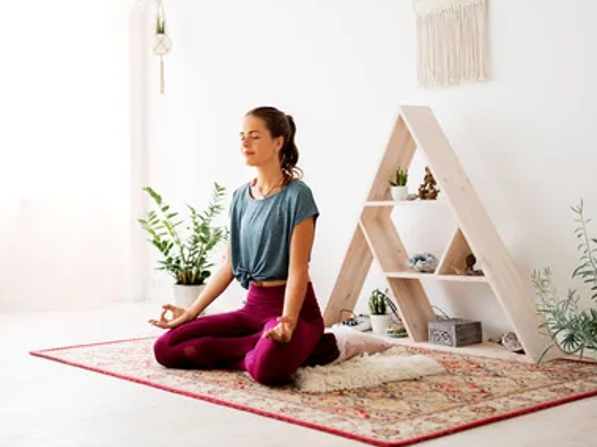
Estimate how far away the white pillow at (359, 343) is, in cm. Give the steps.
Endpoints: (336, 359), (391, 345)
Real size ≈ 20.3 cm
Size in the image = √((391 − 336)² + (359 − 345)²) = 57 px
Focal length ≈ 1000 px
Depth = focal length × real size / size in the image = 1000 × 20.3 / 57 = 356.1 cm
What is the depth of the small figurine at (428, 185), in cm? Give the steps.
Endpoints: (429, 167), (419, 198)
Real size ≈ 13.4 cm
Size in the image = √((429 − 419)² + (198 − 167)²) = 33 px
Depth = focal length × real size / size in the image = 1000 × 13.4 / 33 = 406.1 cm
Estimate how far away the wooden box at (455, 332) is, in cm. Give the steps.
Endpoints: (427, 332), (482, 332)
Real size ≈ 22.0 cm
Size in the image = 482 − 427 = 55 px
Depth = focal length × real size / size in the image = 1000 × 22.0 / 55 = 400.0 cm
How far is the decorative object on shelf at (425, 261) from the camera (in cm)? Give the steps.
Endpoints: (407, 262), (438, 262)
Real size ≈ 12.6 cm
Size in the image = 438 − 407 = 31 px
Depth = focal length × real size / size in the image = 1000 × 12.6 / 31 = 406.5 cm
